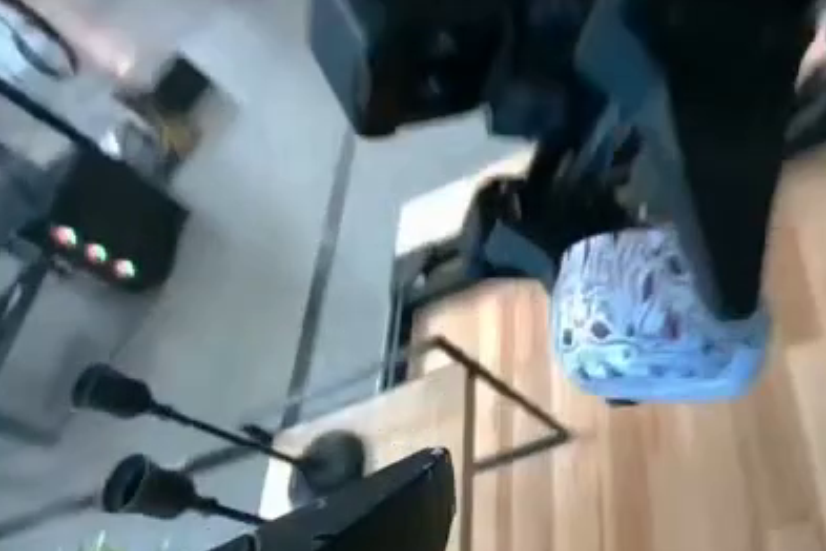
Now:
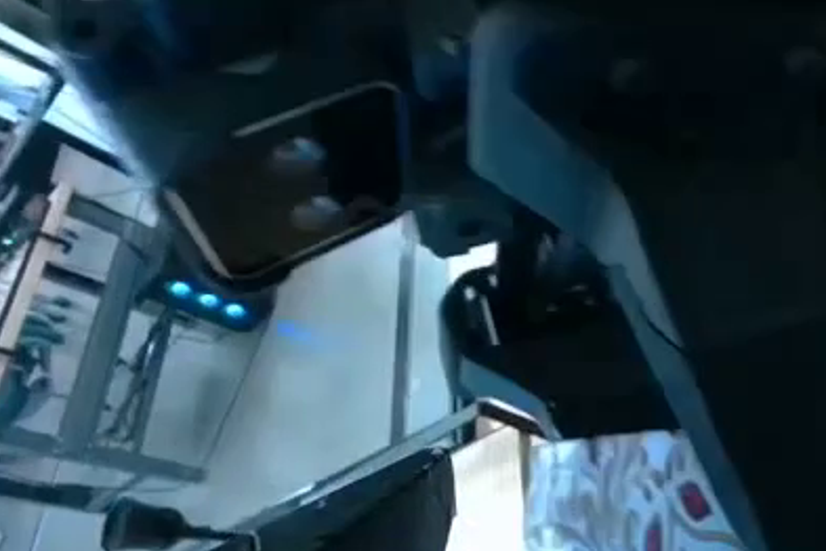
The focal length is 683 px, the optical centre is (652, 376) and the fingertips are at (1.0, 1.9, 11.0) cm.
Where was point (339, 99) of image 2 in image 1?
[476, 18]
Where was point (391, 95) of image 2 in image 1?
[503, 25]
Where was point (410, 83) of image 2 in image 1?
[524, 16]
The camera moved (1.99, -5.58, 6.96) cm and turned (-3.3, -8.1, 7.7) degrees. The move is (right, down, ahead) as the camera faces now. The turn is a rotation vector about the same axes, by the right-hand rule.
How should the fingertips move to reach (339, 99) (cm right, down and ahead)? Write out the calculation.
Match in image 1: (476, 18)
Lens distortion: small
With the camera's turn undone = (476, 18) rotated by (3.3, 8.1, -7.7) degrees = (523, -1)
Disparity in x = 523 − 339 = 184 px
Pixels from centre = 523 − 652 = -129 px
Depth = (focal length × move right − pixels from centre × move ahead) / disparity = (683 × 1.99 − (-129) × 6.96) / 184 = (1359.17 − (-897.84)) / 184 = 2257.01 / 184 = 12.3 cm
Right of the camera = (x − centre x) × depth / focal length = (339 − 652) × 12.3 / 683 = -5.6 cm
Down from the camera = (y − centre y) × depth / focal length = (99 − 376) × 12.3 / 683 = -5.0 cm
From the fingertips = (right, down, depth) − fingertips = (-5.6, -5.0, 12.3) − (1.0, 1.9, 11.0) = (-6.6, -6.9, 1.3) cm
Between the fingers? no
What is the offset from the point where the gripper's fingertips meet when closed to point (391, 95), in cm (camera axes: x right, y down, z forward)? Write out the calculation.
Match in image 1: (503, 25)
Lens distortion: small
With the camera's turn undone = (503, 25) rotated by (3.3, 8.1, -7.7) degrees = (550, 1)
Disparity in x = 550 − 391 = 159 px
Pixels from centre = 550 − 652 = -102 px
Depth = (focal length × move right − pixels from centre × move ahead) / disparity = (683 × 1.99 − (-102) × 6.96) / 159 = (1359.17 − (-709.92)) / 159 = 2069.09 / 159 = 13.0 cm
Right of the camera = (x − centre x) × depth / focal length = (391 − 652) × 13.0 / 683 = -5.0 cm
Down from the camera = (y − centre y) × depth / focal length = (95 − 376) × 13.0 / 683 = -5.3 cm
From the fingertips = (right, down, depth) − fingertips = (-5.0, -5.3, 13.0) − (1.0, 1.9, 11.0) = (-6.0, -7.2, 2.0) cm
Between the fingers? no
